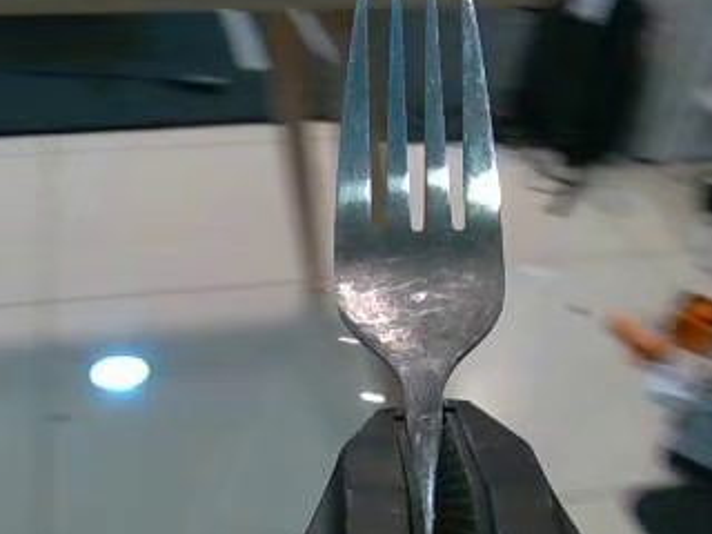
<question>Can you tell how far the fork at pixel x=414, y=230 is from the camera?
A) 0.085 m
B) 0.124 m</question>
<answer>B</answer>
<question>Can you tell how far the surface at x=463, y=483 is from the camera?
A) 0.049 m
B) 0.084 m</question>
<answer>B</answer>
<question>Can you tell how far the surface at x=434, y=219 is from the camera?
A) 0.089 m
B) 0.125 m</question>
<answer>B</answer>
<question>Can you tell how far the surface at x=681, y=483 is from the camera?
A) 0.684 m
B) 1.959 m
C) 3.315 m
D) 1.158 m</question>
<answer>D</answer>
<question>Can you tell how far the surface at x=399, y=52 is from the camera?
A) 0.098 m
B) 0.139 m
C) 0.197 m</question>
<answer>B</answer>
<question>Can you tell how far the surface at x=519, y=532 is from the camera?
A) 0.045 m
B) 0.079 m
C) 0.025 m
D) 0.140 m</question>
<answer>B</answer>
